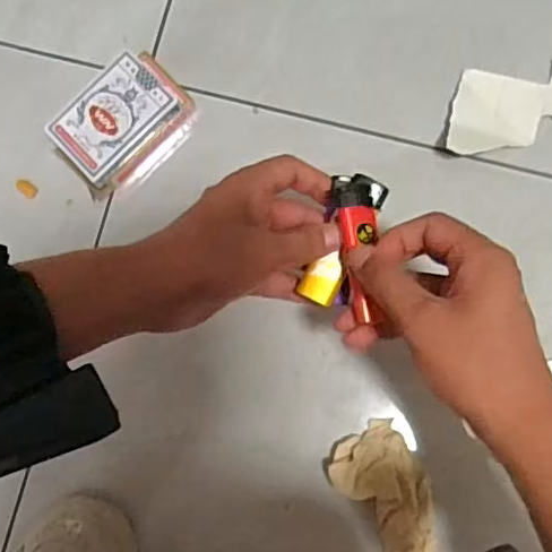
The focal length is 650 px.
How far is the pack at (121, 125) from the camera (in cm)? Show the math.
Endpoints: (74, 169), (172, 78)
True size ~ 10.2 cm
Size in the image = sqrt((172 - 74)**2 + (169 - 78)**2) = 134 px
Distance = focal length * true size / size in the image = 650 * 10.2 / 134 = 49.5 cm
